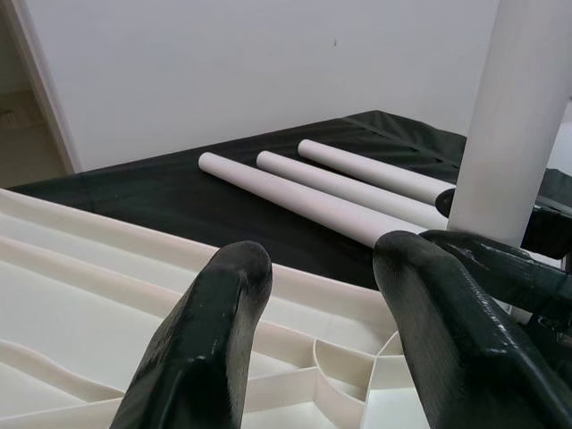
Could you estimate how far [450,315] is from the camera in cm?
6.3

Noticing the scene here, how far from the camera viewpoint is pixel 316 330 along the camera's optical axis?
0.236 metres

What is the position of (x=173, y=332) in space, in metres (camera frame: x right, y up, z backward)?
(-0.020, -0.019, -0.061)

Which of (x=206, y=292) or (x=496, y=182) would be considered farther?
(x=496, y=182)

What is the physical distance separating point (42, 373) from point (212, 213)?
0.682ft

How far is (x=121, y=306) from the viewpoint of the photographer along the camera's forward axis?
263 millimetres

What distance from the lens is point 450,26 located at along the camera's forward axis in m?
0.783

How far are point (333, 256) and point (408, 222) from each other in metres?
0.073

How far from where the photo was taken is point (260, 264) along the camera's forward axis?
8.8 centimetres

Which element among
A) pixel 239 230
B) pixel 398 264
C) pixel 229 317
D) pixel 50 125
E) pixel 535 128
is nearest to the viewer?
pixel 229 317

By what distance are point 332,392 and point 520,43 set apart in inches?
7.18

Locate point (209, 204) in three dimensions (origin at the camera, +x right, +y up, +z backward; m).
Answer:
(-0.093, 0.016, -0.405)

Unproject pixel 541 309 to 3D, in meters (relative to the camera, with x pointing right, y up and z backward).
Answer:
(0.108, -0.039, -0.157)

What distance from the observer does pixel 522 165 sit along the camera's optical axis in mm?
166

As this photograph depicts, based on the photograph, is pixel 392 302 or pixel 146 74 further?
pixel 146 74

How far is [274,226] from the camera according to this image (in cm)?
36.4

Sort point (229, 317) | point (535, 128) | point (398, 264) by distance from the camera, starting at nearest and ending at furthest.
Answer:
point (229, 317)
point (398, 264)
point (535, 128)

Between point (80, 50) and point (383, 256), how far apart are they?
0.553m

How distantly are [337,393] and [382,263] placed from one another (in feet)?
0.392

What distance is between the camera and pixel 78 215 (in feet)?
1.110

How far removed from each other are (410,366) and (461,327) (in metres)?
0.024

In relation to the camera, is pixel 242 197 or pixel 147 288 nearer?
pixel 147 288

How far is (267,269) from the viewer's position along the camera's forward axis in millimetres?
92
